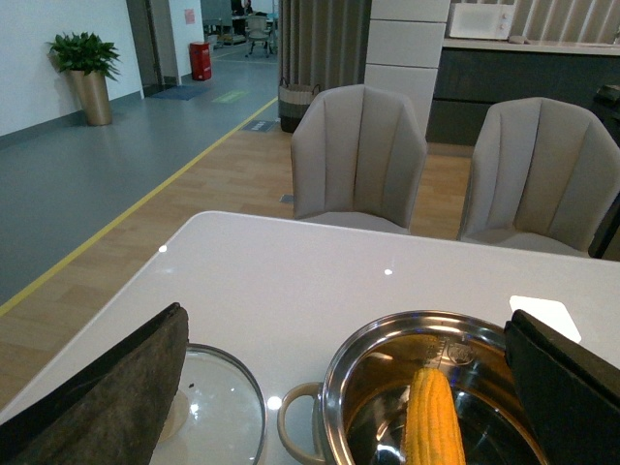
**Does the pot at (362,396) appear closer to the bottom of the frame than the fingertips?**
yes

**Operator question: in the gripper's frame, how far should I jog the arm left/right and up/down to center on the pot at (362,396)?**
1.8 in to the right; 10.3 in down

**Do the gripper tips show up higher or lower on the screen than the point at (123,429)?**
higher

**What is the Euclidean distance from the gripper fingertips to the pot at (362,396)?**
12.5 in

